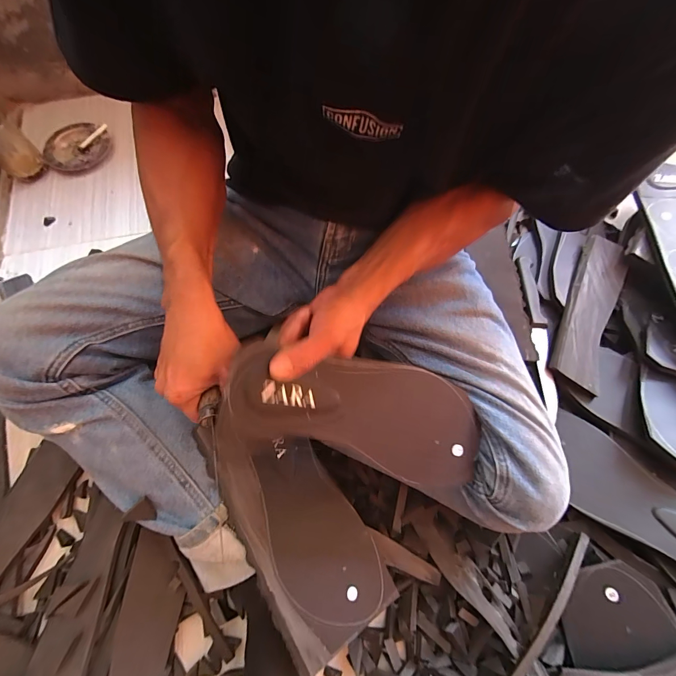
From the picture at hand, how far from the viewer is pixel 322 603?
1.090ft

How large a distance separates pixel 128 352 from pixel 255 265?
0.167 metres

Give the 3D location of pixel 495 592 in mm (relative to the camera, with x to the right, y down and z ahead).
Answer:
(172, 277, 367)

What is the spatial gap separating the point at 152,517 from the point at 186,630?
0.147m

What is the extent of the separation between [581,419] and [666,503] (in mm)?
111

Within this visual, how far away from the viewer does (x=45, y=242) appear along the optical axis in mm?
564

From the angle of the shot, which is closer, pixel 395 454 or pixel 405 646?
pixel 395 454

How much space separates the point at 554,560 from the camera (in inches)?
14.95

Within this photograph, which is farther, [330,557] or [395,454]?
[330,557]

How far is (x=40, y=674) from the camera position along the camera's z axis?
331 mm

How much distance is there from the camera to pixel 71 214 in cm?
58.8

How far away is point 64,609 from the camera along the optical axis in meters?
0.352

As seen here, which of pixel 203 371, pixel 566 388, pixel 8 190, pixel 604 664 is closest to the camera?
pixel 203 371

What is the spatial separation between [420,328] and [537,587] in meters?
0.315

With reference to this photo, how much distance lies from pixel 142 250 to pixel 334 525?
0.371 metres

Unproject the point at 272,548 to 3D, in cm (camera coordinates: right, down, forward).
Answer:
(-6.6, 21.2, 34.0)

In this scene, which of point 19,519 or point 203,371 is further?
point 19,519

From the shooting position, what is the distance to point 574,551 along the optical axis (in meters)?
0.363

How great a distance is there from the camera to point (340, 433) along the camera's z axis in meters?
0.294

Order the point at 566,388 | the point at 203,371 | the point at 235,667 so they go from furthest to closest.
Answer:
the point at 566,388 > the point at 235,667 > the point at 203,371

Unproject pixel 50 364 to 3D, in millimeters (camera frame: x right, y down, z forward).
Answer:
(-267, 25, 313)

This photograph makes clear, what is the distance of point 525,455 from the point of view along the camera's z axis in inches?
12.56

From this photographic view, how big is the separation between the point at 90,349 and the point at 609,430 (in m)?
0.602
